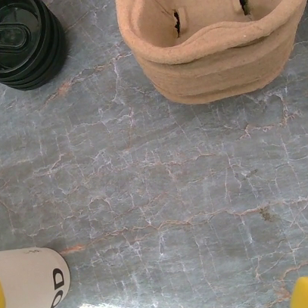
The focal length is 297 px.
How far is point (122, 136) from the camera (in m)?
0.29
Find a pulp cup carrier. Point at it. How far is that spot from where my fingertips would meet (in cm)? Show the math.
Where the fingertips would meet: pixel (147, 290), depth ≈ 9.3 cm
Pulp cup carrier: pixel (211, 46), depth ≈ 15.6 cm
Ahead = object depth − fingertip depth = 15.6 − 9.3 = 6.3 cm
Right of the fingertips ≈ 3.4 cm
Down from the fingertips ≈ -10.5 cm
Distance = √(ahead² + right² + down²) = √(6.3² + 3.4² + (-10.5)²) = 12.7 cm
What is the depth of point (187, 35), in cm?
20.4
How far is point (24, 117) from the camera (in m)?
0.33
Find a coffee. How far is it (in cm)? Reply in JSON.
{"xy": [21, 290], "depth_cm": 22.7}
